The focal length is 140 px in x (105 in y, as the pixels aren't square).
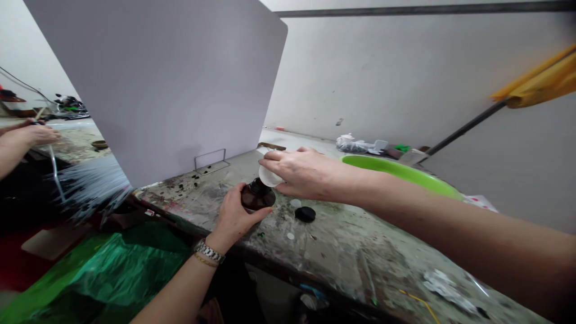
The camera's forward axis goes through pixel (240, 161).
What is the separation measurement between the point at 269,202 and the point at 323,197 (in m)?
0.152

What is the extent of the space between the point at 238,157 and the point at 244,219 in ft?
1.480

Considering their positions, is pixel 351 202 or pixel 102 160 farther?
pixel 102 160

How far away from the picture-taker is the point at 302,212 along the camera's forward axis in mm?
393

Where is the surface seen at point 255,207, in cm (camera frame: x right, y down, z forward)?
(3.2, 12.6, 29.3)

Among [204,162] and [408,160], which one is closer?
[204,162]

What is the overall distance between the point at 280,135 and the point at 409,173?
0.809 meters

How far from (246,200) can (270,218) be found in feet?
0.503

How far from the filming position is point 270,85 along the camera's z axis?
0.558m

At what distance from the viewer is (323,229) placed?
37.5cm

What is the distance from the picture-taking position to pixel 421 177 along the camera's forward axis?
19.10 inches

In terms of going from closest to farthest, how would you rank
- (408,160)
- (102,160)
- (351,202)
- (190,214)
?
1. (351,202)
2. (190,214)
3. (102,160)
4. (408,160)

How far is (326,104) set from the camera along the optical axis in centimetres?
106.0

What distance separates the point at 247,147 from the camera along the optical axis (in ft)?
2.260

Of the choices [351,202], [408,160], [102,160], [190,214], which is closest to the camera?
[351,202]

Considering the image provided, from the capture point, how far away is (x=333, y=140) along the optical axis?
3.830 ft

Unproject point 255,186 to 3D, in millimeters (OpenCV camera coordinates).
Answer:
(30, 64, 276)

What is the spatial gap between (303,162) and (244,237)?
289mm

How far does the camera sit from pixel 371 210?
0.134 metres

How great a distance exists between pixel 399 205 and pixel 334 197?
0.046 meters

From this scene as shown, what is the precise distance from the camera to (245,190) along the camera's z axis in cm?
29.9

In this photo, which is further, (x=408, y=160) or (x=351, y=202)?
(x=408, y=160)

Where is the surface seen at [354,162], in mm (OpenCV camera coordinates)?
(435, 2, 536)
